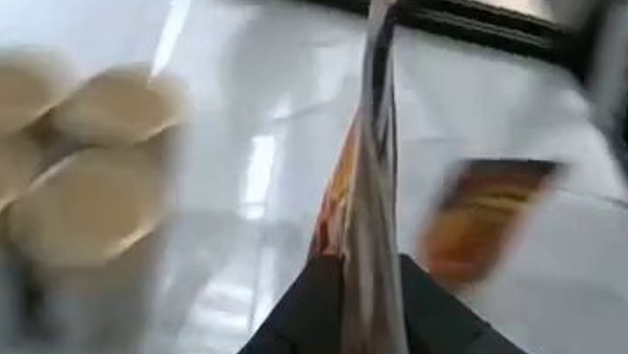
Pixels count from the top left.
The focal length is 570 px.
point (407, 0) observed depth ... 26.3 inches
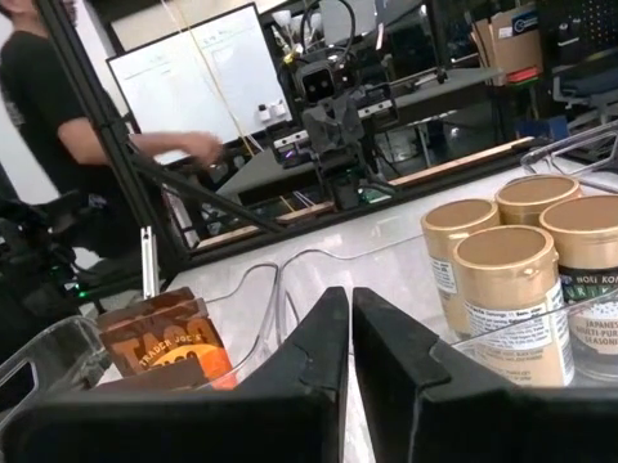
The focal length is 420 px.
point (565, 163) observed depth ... 26.0 inches
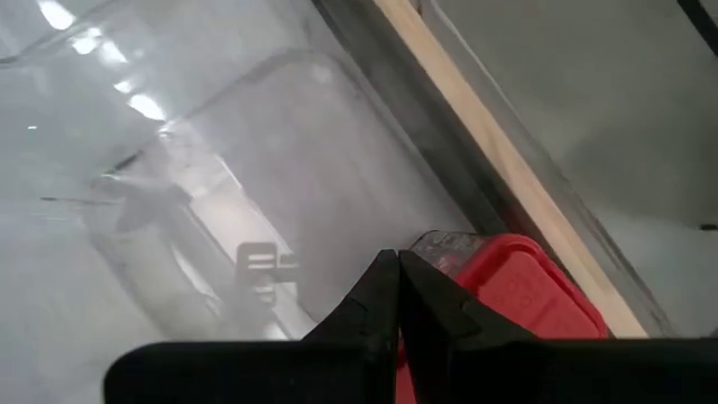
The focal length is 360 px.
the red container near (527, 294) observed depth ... 4.1 inches
